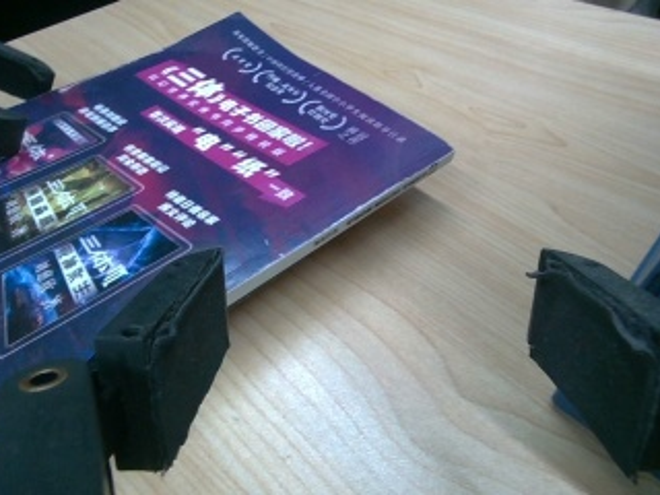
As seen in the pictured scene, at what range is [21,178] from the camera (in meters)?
0.205

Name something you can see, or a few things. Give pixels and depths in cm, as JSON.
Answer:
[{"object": "magazine", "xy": [161, 176], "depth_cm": 20.1}]

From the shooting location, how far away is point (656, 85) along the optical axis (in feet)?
0.874

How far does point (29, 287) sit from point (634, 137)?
0.962 ft

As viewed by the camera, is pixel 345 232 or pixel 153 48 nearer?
pixel 345 232

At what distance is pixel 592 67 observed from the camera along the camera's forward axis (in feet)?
0.928

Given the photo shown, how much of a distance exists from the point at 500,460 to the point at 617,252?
0.353 feet

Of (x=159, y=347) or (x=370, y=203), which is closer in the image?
(x=159, y=347)

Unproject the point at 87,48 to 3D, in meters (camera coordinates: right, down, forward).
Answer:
(-0.186, -0.153, 0.346)

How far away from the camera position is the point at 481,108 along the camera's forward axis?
26.4 cm

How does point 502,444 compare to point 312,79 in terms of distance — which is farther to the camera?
point 312,79

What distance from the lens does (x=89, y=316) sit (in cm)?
15.4

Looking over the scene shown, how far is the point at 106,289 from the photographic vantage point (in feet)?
0.532

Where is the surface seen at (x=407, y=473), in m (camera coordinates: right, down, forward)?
(0.024, 0.071, 0.140)

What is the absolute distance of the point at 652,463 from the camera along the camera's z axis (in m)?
0.067

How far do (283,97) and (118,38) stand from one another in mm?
203

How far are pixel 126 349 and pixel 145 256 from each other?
11.5 cm

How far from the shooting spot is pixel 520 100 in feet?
0.872
